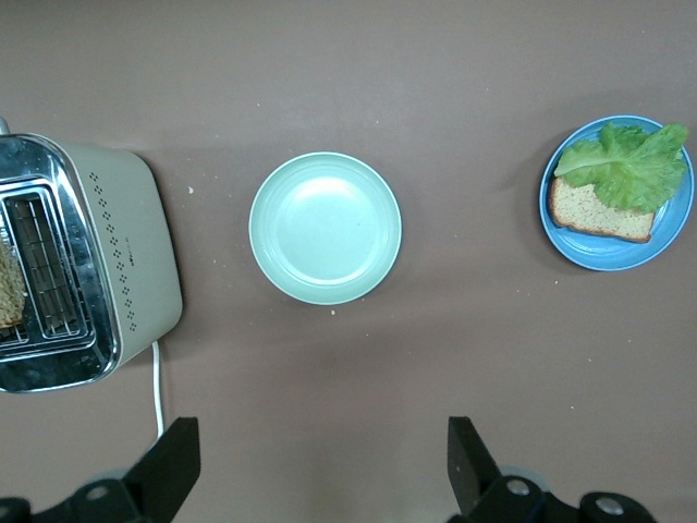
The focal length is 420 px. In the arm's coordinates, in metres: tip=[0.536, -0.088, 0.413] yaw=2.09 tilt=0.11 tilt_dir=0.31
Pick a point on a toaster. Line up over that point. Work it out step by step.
Toaster: at (83, 226)
Where the gripper would land: (351, 251)
Error right in the picture ~ -0.247 m
Error up in the picture ~ 0.056 m
Picture right, in the arm's axes = (cos(yaw), sin(yaw)) = (cos(2.09), sin(2.09)) = (-0.496, 0.868)
Picture up, in the arm's axes = (-sin(yaw), cos(yaw)) = (-0.868, -0.496)
Move = error right * picture right + error up * picture up = -0.247 * (-0.496, 0.868) + 0.056 * (-0.868, -0.496) = (0.074, -0.242) m
Target = tip + move = (0.536, -0.088) + (0.074, -0.242) = (0.610, -0.330) m
Distance to move = sqrt(0.074**2 + (-0.242)**2) = 0.253 m
Lined up already (within 0.02 m)? 0.253 >= 0.02, so no
